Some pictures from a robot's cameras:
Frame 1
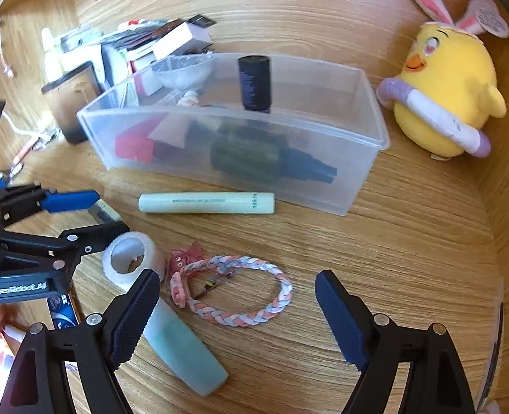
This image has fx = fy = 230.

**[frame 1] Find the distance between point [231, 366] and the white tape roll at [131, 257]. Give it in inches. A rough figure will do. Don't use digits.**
Four inches.

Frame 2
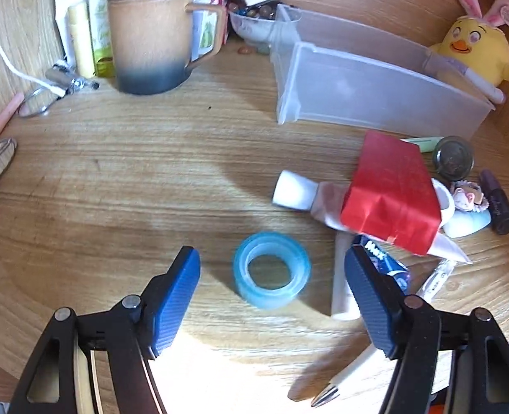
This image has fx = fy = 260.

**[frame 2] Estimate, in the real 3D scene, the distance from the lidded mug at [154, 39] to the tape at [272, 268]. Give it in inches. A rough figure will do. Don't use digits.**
Eight inches.

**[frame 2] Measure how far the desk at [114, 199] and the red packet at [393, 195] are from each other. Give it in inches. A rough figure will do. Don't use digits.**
Seven inches.

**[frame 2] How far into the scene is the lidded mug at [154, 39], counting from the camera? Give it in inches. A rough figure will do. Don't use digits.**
Seven inches.

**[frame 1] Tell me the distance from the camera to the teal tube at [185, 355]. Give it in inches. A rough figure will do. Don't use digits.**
Four inches.

